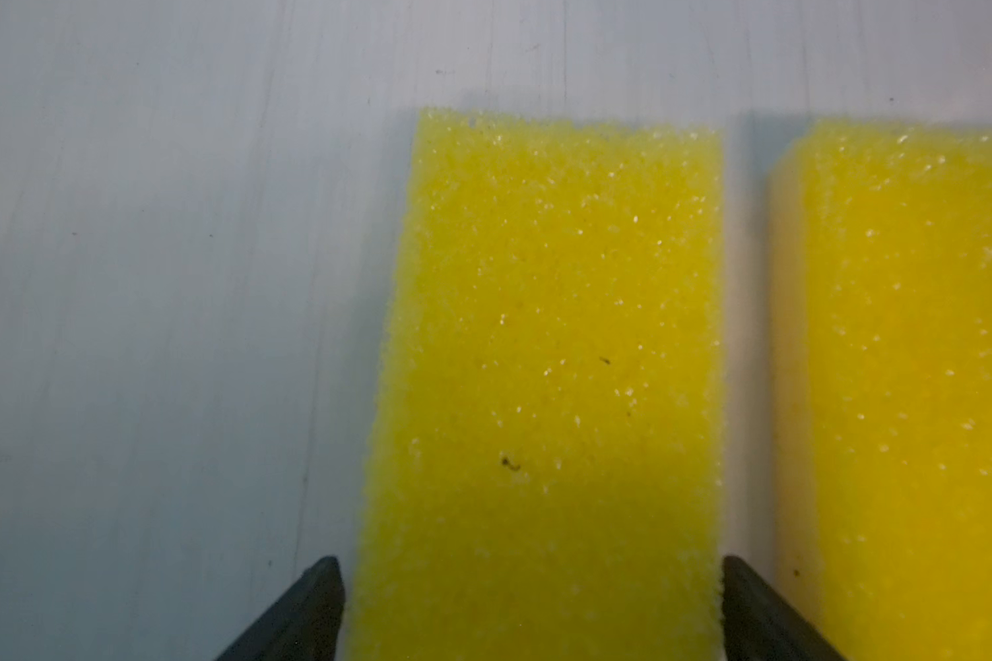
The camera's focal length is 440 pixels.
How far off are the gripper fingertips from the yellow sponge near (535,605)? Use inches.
0.6
